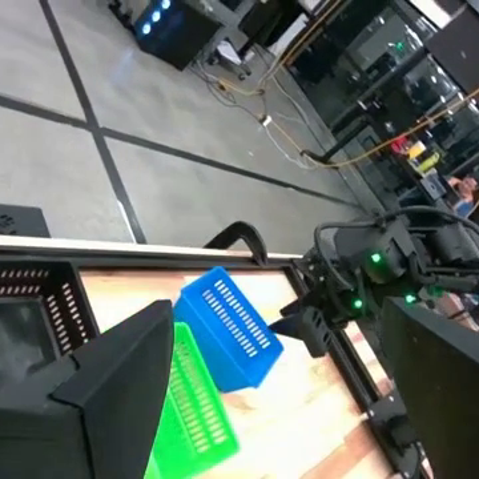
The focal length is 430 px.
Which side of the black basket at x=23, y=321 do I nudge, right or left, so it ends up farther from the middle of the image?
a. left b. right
b
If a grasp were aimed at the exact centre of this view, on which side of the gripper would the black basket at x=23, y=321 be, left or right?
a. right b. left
b
